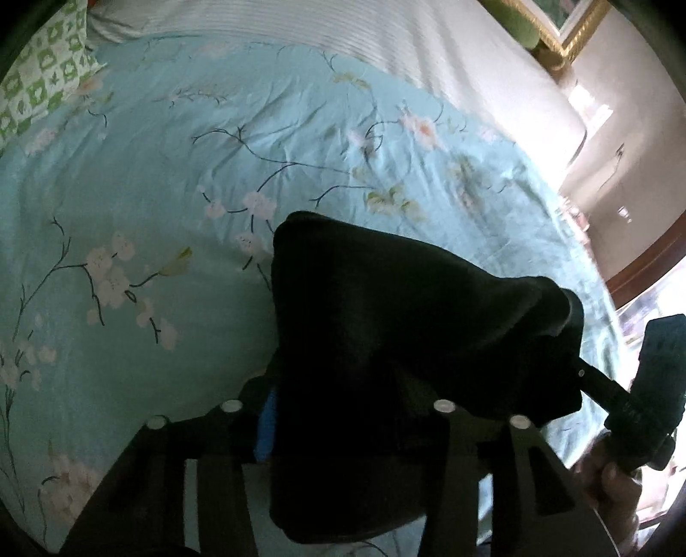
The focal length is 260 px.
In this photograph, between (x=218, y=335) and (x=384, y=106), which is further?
(x=384, y=106)

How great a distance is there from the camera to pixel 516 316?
0.14 meters

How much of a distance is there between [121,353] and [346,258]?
0.14m

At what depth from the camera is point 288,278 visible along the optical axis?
13.3cm

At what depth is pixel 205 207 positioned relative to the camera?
177mm

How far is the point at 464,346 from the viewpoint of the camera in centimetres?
13.6

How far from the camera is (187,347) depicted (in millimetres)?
130

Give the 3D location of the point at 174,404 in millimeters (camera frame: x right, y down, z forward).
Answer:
(-87, 62, 112)

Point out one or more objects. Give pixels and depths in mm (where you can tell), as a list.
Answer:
- white striped sheet [343, 43]
- light blue floral bedspread [129, 193]: 155 mm

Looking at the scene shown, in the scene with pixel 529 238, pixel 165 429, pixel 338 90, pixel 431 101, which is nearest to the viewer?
pixel 165 429

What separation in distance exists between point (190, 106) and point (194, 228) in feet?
0.62

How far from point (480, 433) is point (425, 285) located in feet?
0.31

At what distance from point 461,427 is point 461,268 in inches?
4.49

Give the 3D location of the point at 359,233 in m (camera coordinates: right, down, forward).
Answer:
(0.012, -0.031, 0.145)

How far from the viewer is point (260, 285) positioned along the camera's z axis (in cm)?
16.7

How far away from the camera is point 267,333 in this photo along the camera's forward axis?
15.3 cm

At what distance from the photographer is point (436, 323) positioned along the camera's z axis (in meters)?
0.14

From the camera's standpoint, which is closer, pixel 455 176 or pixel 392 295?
pixel 392 295
